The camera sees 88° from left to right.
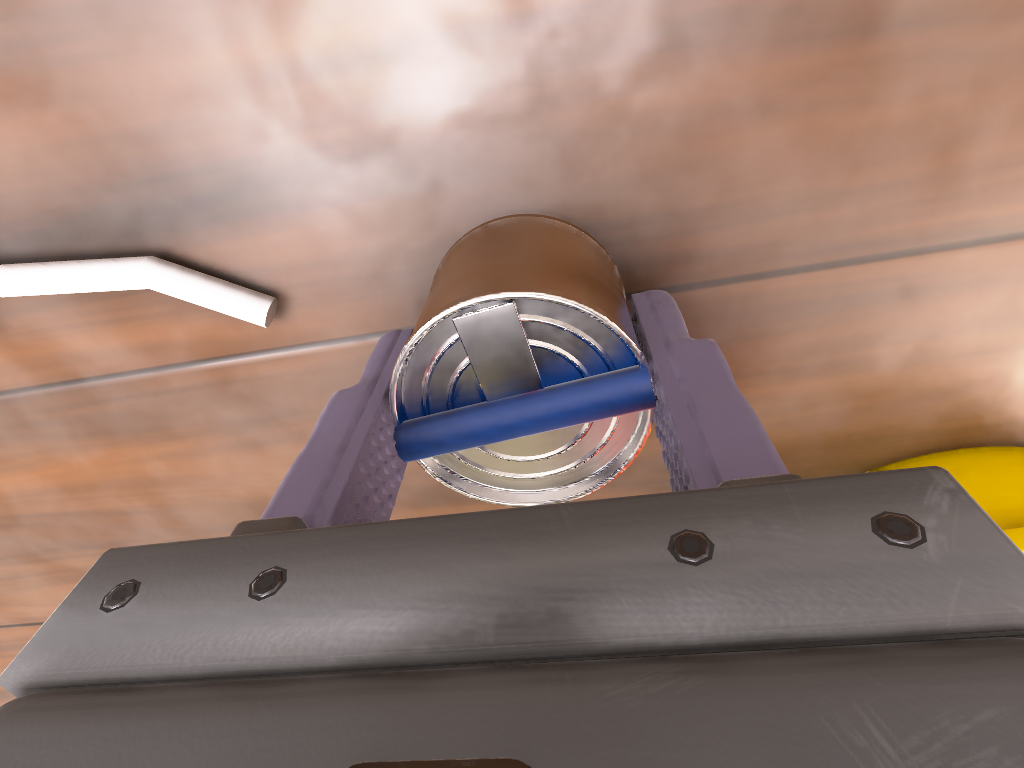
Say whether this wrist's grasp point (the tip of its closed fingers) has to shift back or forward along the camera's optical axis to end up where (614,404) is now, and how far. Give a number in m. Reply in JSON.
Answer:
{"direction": "back", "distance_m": 0.038}

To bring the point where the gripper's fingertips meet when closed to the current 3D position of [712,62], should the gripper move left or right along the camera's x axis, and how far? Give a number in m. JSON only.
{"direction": "right", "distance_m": 0.045}

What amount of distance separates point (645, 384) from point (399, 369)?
2.11 inches

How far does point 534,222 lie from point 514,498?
7.6 cm

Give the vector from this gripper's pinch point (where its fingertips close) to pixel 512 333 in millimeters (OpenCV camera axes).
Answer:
(-4, 1, -39)

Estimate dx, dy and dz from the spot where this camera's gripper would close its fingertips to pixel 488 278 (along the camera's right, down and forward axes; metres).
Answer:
(-0.009, -0.011, -0.036)

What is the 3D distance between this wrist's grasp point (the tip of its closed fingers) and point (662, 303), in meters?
0.040

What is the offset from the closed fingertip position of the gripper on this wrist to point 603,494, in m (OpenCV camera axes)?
(0.033, 0.057, 0.061)

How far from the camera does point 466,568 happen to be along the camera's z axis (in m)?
0.061

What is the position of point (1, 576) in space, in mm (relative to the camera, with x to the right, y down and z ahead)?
(-257, 97, 266)

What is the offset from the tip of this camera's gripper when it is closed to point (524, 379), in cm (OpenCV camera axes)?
(-0.1, 1.1, -3.3)

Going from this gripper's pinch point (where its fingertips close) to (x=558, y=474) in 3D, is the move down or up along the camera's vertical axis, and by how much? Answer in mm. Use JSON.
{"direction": "down", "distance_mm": 36}

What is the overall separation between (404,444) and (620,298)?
64mm

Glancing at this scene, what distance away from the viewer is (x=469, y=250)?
0.140m

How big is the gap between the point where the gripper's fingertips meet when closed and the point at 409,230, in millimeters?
48

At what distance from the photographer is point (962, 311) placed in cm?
16.3

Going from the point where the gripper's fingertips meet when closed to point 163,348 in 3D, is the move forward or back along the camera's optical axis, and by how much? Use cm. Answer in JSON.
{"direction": "forward", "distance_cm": 3.2}

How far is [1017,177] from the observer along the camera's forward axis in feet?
0.462

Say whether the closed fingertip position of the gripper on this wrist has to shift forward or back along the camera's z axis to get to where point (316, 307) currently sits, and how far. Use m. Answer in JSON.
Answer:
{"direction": "forward", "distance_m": 0.021}

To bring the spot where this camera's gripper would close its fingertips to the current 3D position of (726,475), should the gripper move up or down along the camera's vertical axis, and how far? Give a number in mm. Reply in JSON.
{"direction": "down", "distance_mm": 26}
